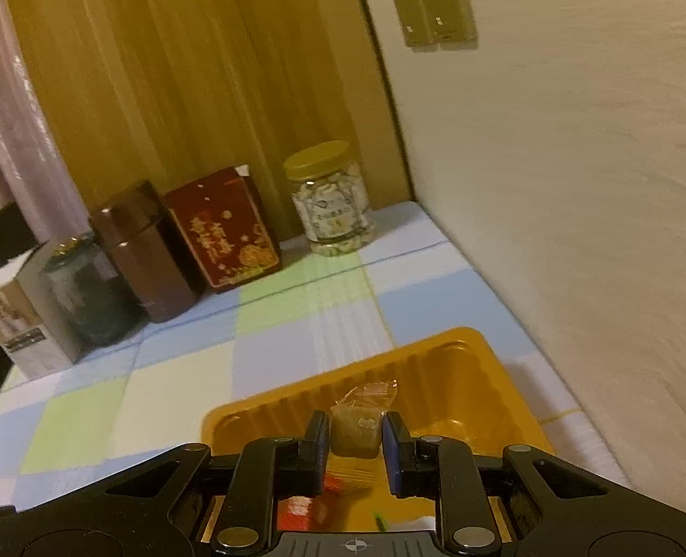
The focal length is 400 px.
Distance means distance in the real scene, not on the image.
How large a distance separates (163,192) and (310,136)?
235mm

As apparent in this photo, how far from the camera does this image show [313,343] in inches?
16.40

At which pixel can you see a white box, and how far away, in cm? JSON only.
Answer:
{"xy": [22, 318], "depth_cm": 47.8}

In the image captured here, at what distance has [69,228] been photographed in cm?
65.5

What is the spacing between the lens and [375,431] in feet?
0.397

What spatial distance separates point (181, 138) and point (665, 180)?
1.876ft

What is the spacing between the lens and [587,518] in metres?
0.051

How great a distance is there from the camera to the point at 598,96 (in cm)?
15.5

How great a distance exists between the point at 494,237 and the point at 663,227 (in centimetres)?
22.3

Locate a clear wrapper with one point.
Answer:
(357, 426)

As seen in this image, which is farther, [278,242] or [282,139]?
[278,242]

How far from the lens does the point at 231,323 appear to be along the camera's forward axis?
497 millimetres

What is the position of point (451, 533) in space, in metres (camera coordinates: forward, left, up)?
(0.053, -0.017, -0.040)

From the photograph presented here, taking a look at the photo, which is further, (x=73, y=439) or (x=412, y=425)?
(x=73, y=439)

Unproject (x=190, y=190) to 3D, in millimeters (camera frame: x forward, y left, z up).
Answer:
(480, 192, 115)

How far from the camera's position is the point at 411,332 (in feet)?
1.267

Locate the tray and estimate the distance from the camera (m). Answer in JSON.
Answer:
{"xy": [497, 378], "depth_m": 0.232}

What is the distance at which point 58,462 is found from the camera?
0.367 meters

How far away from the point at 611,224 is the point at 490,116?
145 millimetres

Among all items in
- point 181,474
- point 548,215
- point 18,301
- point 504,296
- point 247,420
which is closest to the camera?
point 181,474
